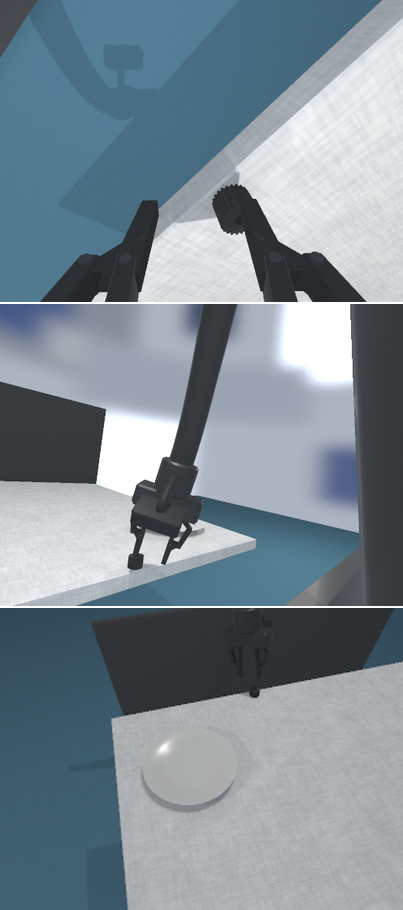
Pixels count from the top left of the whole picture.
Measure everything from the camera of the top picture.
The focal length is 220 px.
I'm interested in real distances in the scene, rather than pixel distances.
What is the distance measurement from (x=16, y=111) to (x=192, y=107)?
1.825 feet

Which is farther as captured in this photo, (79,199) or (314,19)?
(79,199)

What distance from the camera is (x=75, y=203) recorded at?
0.896 m

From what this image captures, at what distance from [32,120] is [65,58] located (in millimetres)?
230

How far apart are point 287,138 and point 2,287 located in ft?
4.880

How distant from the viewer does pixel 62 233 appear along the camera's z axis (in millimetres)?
958

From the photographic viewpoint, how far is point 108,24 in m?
0.622

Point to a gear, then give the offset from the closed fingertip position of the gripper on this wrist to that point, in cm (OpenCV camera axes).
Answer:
(230, 207), offset (2.0, 0.5, 2.1)

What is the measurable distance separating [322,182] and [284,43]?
73.1cm

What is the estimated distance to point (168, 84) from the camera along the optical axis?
0.746 meters

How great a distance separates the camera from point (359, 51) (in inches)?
5.39

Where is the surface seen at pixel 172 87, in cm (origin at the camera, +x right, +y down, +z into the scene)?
(-9.9, -21.4, 75.5)

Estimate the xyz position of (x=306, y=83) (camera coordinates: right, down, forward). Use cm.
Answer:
(7.0, -4.5, 15.3)

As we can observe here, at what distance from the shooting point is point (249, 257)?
0.698ft

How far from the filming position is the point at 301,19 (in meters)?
0.746

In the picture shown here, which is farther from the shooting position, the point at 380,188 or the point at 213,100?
the point at 213,100

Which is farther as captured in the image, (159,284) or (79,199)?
(79,199)

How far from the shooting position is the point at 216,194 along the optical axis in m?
0.160
